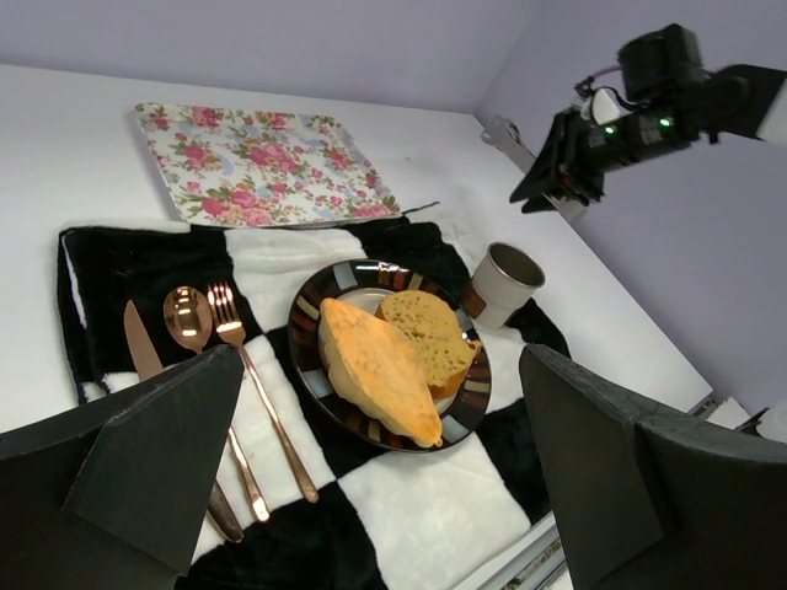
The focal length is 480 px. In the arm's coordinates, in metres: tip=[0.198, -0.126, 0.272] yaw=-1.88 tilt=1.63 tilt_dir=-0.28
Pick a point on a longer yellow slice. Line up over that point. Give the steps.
Longer yellow slice: at (375, 370)
Spot straight below the gripper: (228, 561)
Offset right in the image ≈ 0.083 m
Offset up in the image ≈ 0.149 m
Image right, in the arm's axes = (cos(yaw), sin(yaw)) = (cos(-1.88), sin(-1.88)) = (-0.304, -0.953)
Image up, in the arm's axes = (-sin(yaw), cos(yaw)) = (0.953, -0.304)
Move = offset right · image right + offset up · image up = 0.083 · (-0.304, -0.953) + 0.149 · (0.953, -0.304) = (0.117, -0.124) m
New position = tip + move = (0.198, -0.126) + (0.117, -0.124) = (0.315, -0.250) m
Distance to move = √(0.117² + (-0.124)²) = 0.170 m
Lined up to begin with (within 0.02 m)? 0.170 ≥ 0.02, so no
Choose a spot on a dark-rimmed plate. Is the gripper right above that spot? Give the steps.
Dark-rimmed plate: at (309, 309)
Spot straight below the gripper: (228, 561)
Offset right in the image ≈ 0.024 m
Offset up in the image ≈ 0.222 m
Image right, in the arm's axes = (cos(yaw), sin(yaw)) = (cos(-1.88), sin(-1.88)) = (-0.304, -0.953)
Image up, in the arm's axes = (-sin(yaw), cos(yaw)) = (0.953, -0.304)
Move = offset right · image right + offset up · image up = 0.024 · (-0.304, -0.953) + 0.222 · (0.953, -0.304) = (0.204, -0.090) m
New position = tip + move = (0.198, -0.126) + (0.204, -0.090) = (0.402, -0.216) m
Distance to move = √(0.204² + (-0.090)²) = 0.223 m
Lined up (within 0.02 m)? 0.223 ≥ 0.02, so no
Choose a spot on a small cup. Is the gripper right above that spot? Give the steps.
Small cup: at (501, 280)
Spot straight below the gripper: (228, 561)
Offset right in the image ≈ 0.222 m
Offset up in the image ≈ 0.294 m
Image right, in the arm's axes = (cos(yaw), sin(yaw)) = (cos(-1.88), sin(-1.88)) = (-0.304, -0.953)
Image up, in the arm's axes = (-sin(yaw), cos(yaw)) = (0.953, -0.304)
Move = offset right · image right + offset up · image up = 0.222 · (-0.304, -0.953) + 0.294 · (0.953, -0.304) = (0.213, -0.301) m
New position = tip + move = (0.198, -0.126) + (0.213, -0.301) = (0.411, -0.427) m
Distance to move = √(0.213² + (-0.301)²) = 0.369 m
Lined up (within 0.02 m)? 0.369 ≥ 0.02, so no
